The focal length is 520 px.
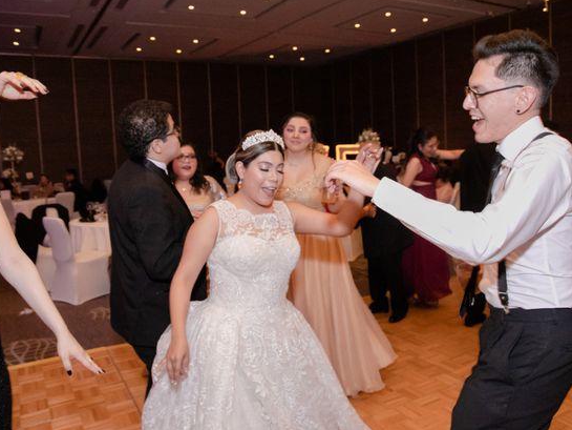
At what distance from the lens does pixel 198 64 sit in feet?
42.3

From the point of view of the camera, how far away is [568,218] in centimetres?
143

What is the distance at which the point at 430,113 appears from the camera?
10728 millimetres

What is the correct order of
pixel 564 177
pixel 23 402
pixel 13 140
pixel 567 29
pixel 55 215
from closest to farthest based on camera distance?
pixel 564 177
pixel 23 402
pixel 55 215
pixel 567 29
pixel 13 140

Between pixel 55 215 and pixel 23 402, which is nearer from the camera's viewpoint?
pixel 23 402

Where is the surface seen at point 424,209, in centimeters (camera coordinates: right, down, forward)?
(34, -1, 126)

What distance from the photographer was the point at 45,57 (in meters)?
11.6

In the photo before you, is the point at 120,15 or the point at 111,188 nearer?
the point at 111,188

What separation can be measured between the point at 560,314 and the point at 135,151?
1823 mm

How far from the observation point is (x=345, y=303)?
341 centimetres

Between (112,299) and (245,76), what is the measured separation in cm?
1171

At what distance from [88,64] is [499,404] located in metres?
12.4

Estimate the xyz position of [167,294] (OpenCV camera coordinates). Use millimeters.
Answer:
(-530, 357, 2342)

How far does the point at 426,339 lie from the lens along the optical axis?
4311 millimetres

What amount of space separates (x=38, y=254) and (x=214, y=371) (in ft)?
16.2

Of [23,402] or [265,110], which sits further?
[265,110]

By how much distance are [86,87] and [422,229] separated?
1217 cm

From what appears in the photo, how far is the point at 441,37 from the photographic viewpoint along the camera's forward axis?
10.4m

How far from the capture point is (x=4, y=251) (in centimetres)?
142

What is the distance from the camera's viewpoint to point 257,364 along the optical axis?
2.08 metres

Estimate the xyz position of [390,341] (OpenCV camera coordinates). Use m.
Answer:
(0.87, 1.05, 4.29)

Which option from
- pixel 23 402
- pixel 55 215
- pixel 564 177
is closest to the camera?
pixel 564 177

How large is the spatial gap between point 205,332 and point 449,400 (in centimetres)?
190
